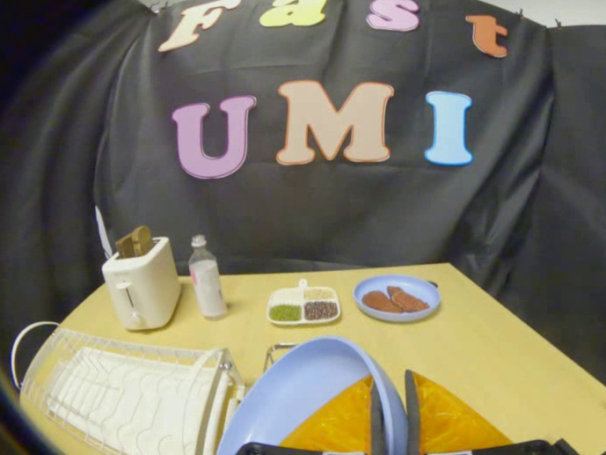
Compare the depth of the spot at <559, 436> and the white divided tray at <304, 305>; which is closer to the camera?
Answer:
Looks like the spot at <559, 436>.
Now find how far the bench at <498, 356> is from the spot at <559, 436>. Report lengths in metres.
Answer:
It's about 0.215 m.
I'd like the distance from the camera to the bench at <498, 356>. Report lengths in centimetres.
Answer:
Around 36.0 cm.
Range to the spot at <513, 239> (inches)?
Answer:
The camera is 33.8 in from the spot at <513, 239>.
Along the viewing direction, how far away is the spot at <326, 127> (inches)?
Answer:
Somewhere near 33.7 in.
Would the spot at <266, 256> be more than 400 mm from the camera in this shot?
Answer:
Yes
